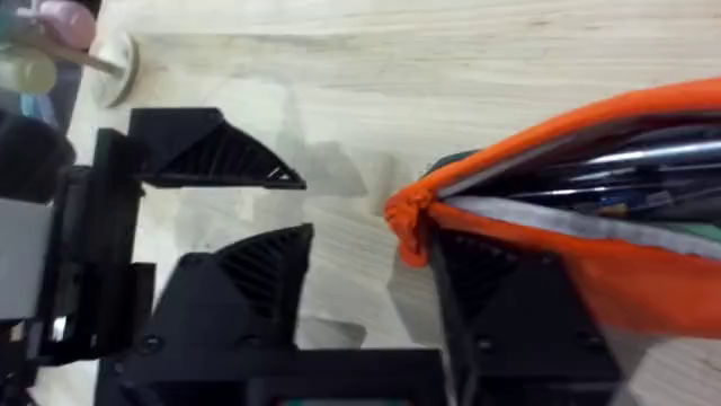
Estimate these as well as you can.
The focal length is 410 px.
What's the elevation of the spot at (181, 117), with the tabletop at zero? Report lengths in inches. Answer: 5.2 inches
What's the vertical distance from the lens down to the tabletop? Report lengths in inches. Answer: 10.5 inches
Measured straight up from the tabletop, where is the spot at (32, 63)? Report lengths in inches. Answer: 3.6 inches
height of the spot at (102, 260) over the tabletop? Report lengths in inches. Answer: 5.9 inches
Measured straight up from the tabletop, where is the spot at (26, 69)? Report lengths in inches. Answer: 3.8 inches
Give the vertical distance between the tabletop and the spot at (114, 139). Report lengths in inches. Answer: 6.2 inches
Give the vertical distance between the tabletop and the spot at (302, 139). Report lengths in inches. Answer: 0.0 inches
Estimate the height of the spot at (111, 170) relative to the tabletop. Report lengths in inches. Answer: 6.1 inches
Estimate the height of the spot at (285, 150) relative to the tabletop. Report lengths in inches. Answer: 0.0 inches
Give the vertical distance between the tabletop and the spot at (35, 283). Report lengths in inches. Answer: 6.9 inches
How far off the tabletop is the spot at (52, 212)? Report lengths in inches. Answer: 6.8 inches
